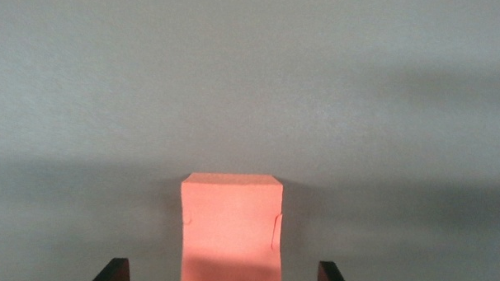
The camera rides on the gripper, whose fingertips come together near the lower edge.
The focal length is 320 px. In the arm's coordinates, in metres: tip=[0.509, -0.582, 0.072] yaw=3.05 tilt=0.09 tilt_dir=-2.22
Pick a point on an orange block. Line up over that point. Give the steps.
Orange block: pixel (231, 231)
Where the gripper would land: (224, 267)
Offset right in the picture ≈ 0.004 m
Offset up in the picture ≈ 0.020 m
Picture right, in the arm's axes = (cos(yaw), sin(yaw)) = (cos(3.05), sin(3.05)) = (-0.996, 0.091)
Picture up, in the arm's axes = (-sin(yaw), cos(yaw)) = (-0.091, -0.996)
Move = offset right × picture right + offset up × picture up = 0.004 × (-0.996, 0.091) + 0.020 × (-0.091, -0.996) = (-0.006, -0.020) m
New position = tip + move = (0.509, -0.582) + (-0.006, -0.020) = (0.503, -0.602) m
Distance to move = √((-0.006)² + (-0.020)²) = 0.021 m
Lined up to begin with (within 0.02 m)? 0.021 ≥ 0.02, so no
